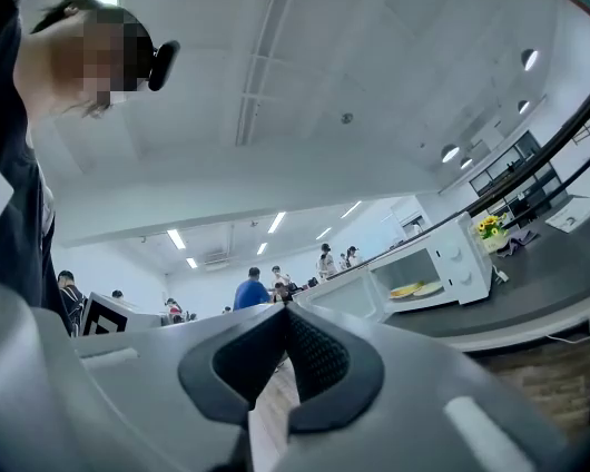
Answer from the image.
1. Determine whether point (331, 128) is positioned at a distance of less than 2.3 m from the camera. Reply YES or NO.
NO
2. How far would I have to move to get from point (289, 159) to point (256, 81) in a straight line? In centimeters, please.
~134.3 cm
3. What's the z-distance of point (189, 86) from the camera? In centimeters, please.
~134.4 cm
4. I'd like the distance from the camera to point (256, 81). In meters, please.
~1.611 m
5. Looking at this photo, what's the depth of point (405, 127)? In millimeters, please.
~3061 mm
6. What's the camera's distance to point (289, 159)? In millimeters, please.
~2726 mm
